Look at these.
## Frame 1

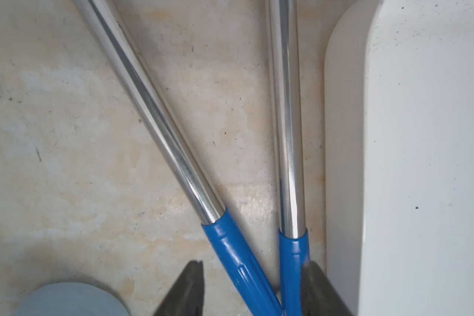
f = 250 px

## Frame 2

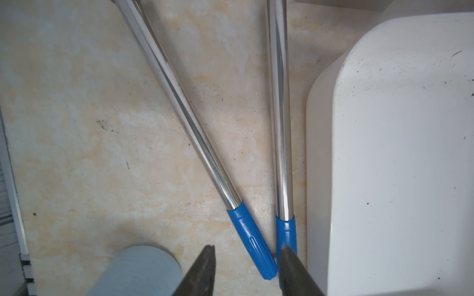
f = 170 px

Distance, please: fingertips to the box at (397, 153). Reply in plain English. The separation between the fingertips and the box at (397, 153) measures 24.0 cm.
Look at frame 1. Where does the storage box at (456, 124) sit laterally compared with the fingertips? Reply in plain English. The arm's lateral step to align the jaws with the storage box at (456, 124) is 18.4 cm right.
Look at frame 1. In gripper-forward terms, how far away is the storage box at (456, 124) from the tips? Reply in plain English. The fingertips would draw even with the storage box at (456, 124) after a forward move of 12.5 cm.
